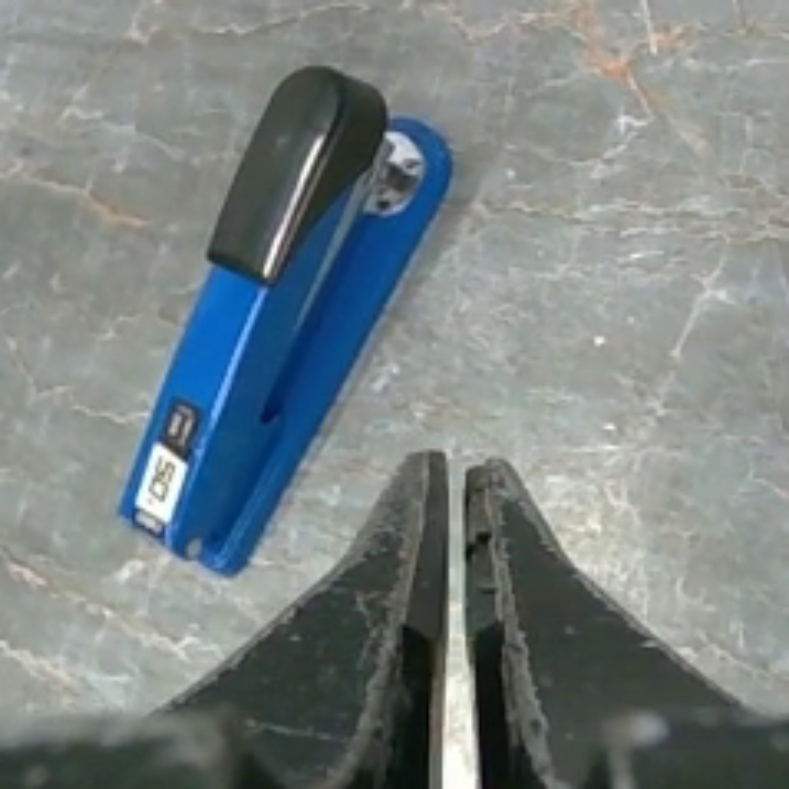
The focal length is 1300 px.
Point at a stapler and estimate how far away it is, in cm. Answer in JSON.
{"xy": [338, 183], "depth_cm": 36.7}
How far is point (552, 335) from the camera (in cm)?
38.2
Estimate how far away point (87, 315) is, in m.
0.444
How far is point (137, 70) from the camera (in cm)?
46.9
